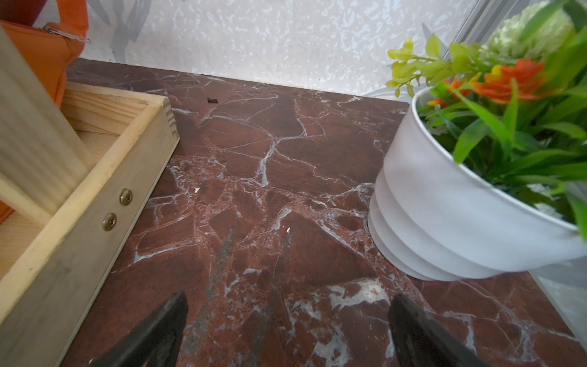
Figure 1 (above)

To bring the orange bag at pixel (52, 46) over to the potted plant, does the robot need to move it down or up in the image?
down
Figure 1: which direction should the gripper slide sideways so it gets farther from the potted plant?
left
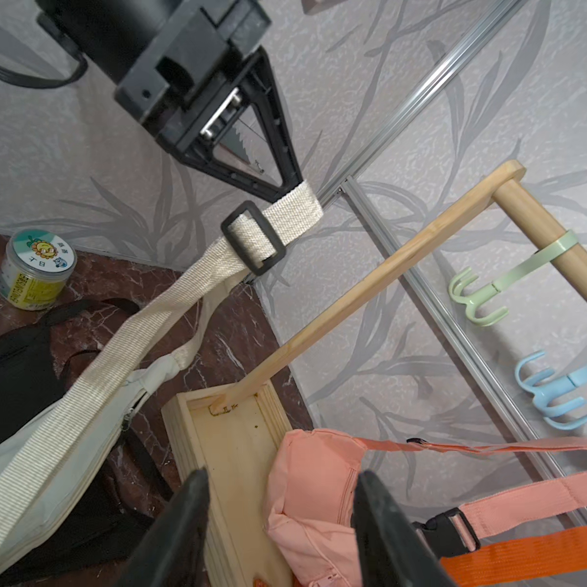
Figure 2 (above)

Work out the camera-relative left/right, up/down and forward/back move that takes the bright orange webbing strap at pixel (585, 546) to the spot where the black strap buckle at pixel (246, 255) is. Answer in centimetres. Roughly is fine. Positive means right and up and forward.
[-33, 26, -14]
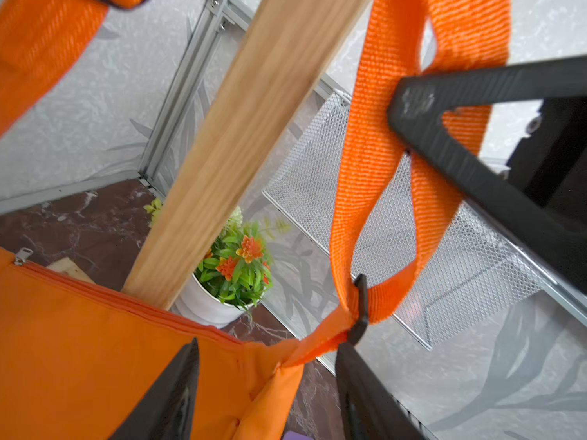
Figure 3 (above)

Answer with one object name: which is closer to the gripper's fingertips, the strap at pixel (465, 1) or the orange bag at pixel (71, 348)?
strap
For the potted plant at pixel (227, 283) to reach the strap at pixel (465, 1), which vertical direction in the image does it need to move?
up
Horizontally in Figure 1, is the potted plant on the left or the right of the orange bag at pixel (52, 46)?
right
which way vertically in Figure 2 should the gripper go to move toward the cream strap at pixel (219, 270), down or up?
up
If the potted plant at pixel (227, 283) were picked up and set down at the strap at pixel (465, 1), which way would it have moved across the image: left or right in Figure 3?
right
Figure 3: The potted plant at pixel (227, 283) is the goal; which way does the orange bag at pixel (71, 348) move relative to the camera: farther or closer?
farther
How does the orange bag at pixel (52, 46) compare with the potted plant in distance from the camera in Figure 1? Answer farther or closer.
farther
